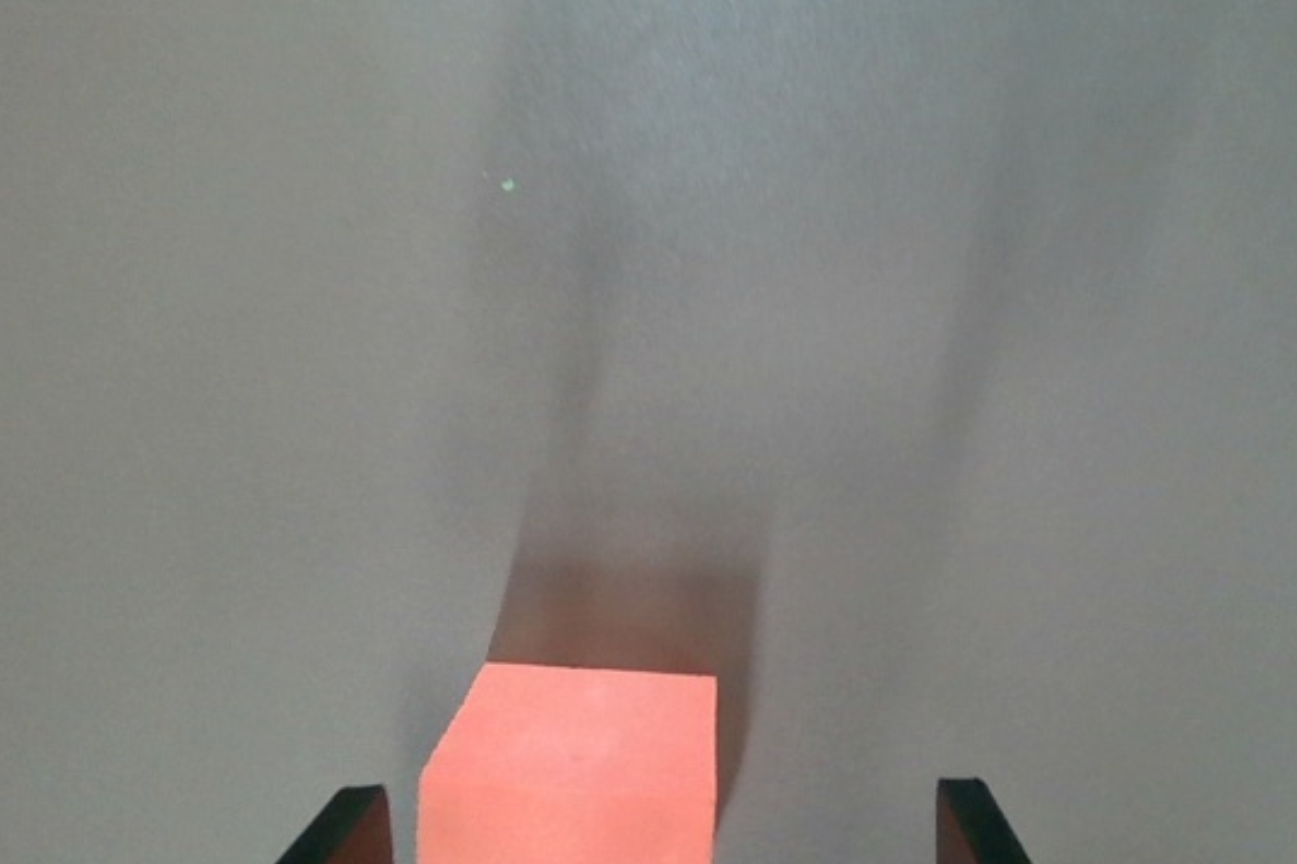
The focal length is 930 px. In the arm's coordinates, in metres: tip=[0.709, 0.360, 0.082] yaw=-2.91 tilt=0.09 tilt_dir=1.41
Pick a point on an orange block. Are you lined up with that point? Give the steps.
Orange block: at (573, 843)
Where the gripper would land: (691, 626)
Error right in the picture ≈ -0.020 m
Error up in the picture ≈ -0.021 m
Picture right, in the arm's axes = (cos(yaw), sin(yaw)) = (cos(-2.91), sin(-2.91)) = (-0.973, -0.230)
Picture up, in the arm's axes = (-sin(yaw), cos(yaw)) = (0.230, -0.973)
Move = error right × picture right + error up × picture up = -0.020 × (-0.973, -0.230) + (-0.021) × (0.230, -0.973) = (0.015, 0.025) m
Goal = tip + move = (0.709, 0.360) + (0.015, 0.025) = (0.724, 0.385) m
Length of the move = √(0.015² + 0.025²) = 0.029 m
Lined up (within 0.02 m)? 0.029 ≥ 0.02, so no
